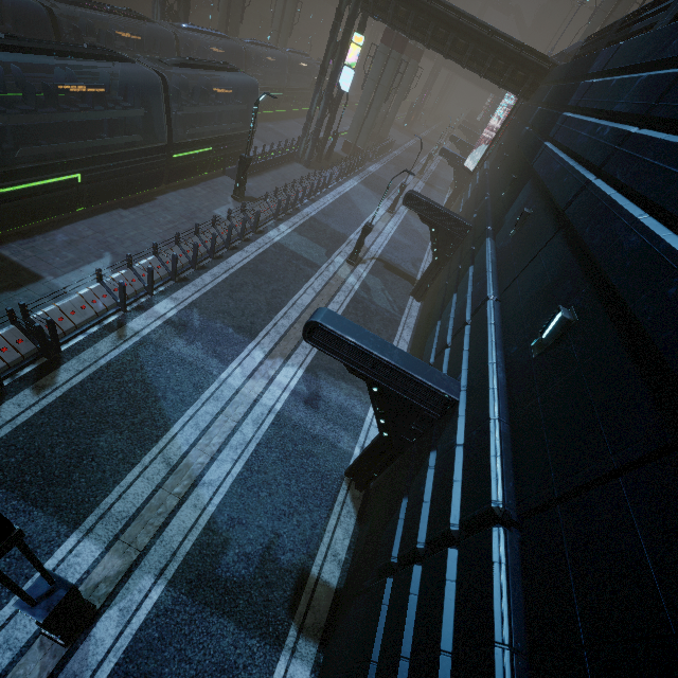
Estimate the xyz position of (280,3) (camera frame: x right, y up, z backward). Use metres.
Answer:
(-6.66, 37.99, -38.41)

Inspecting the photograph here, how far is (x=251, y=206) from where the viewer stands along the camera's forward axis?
19844mm

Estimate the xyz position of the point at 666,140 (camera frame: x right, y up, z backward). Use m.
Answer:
(4.90, 2.97, -5.06)

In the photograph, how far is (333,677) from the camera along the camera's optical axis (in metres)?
6.39

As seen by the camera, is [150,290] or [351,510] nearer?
[351,510]

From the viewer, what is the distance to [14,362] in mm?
8781

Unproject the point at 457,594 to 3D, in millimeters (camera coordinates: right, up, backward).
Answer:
(1443, -3125, -4141)

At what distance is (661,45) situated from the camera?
277 inches

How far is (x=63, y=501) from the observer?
7.43 m

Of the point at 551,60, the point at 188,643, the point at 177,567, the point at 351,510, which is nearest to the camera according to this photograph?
the point at 188,643

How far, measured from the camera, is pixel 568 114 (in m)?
11.0

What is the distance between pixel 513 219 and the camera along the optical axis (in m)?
11.3

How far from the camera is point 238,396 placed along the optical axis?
1084cm

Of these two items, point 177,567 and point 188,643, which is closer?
point 188,643

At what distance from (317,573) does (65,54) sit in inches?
713

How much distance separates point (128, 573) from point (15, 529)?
195 inches

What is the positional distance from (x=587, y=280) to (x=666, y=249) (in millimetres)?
1575

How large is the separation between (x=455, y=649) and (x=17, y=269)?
14.9 meters

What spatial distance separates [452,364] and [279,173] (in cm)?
2188

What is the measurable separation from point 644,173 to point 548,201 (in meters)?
4.22

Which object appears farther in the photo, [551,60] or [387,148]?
[387,148]

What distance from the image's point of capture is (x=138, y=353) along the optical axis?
1058 centimetres

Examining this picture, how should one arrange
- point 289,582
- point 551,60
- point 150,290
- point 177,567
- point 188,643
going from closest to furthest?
point 188,643, point 177,567, point 289,582, point 150,290, point 551,60
